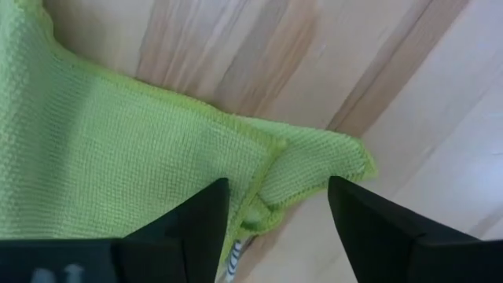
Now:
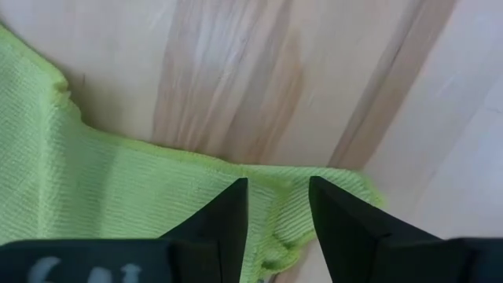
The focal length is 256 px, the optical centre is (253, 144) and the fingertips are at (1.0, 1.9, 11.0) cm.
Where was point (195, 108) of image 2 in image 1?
[190, 42]
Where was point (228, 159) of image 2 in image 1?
[220, 106]
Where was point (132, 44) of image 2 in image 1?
out of view
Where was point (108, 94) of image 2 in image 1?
[90, 13]
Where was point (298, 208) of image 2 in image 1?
[289, 169]
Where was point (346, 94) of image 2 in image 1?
[358, 53]
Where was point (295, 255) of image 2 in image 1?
[277, 217]
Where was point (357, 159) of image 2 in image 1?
[358, 124]
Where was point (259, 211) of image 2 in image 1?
[245, 167]
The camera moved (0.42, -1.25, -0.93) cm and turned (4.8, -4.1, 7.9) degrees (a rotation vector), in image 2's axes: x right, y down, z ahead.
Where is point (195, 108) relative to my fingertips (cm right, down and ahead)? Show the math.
In image 1: (190, 42)
Lens distortion: small
With the camera's turn undone = (190, 42) rotated by (-4.8, 4.1, -7.9) degrees = (199, 75)
Parallax in y = 75 - 108 = -33 px
Pixels from centre = 75 - 144 = -69 px
Depth = (focal length * move down - pixels from centre * move ahead) / parallax = (256 * (-1.25) - (-69) * (-0.93)) / (-33) = (-320 - 64.17) / (-33) = -384.17 / (-33) = 11.6 cm
Right of the camera = (x - centre x) * depth / focal length = (195 - 253) * 11.6 / 256 = -2.6 cm
Down from the camera = (y - centre y) * depth / focal length = (108 - 144) * 11.6 / 256 = -1.6 cm
From the fingertips = (right, down, depth) - fingertips = (-2.6, -1.6, 11.6) - (1.0, 1.9, 11.0) = (-3.6, -3.5, 0.6) cm
If I closed now, would that point be between the fingertips? no
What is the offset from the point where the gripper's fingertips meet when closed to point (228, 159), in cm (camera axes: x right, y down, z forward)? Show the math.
In image 1: (220, 106)
Lens distortion: small
With the camera's turn undone = (220, 106) rotated by (-4.8, 4.1, -7.9) degrees = (235, 131)
Parallax in y = 131 - 159 = -28 px
Pixels from centre = 131 - 144 = -13 px
Depth = (focal length * move down - pixels from centre * move ahead) / parallax = (256 * (-1.25) - (-13) * (-0.93)) / (-28) = (-320 - 12.09) / (-28) = -332.09 / (-28) = 11.9 cm
Right of the camera = (x - centre x) * depth / focal length = (228 - 253) * 11.9 / 256 = -1.2 cm
Down from the camera = (y - centre y) * depth / focal length = (159 - 144) * 11.9 / 256 = 0.7 cm
From the fingertips = (right, down, depth) - fingertips = (-1.2, 0.7, 11.9) - (1.0, 1.9, 11.0) = (-2.2, -1.2, 0.9) cm
If I closed now, would that point be between the fingertips? maybe
